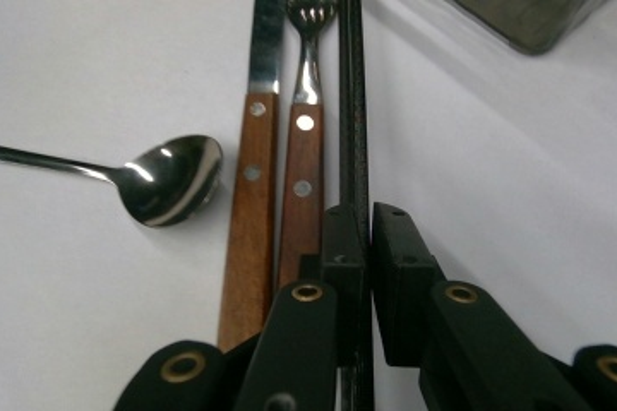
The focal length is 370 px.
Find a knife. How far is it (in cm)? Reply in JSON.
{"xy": [249, 264], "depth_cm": 12.0}
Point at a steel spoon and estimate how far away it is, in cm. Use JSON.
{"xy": [165, 182], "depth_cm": 12.5}
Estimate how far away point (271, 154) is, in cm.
13.5
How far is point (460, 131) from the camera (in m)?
0.146
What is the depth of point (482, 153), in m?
0.143
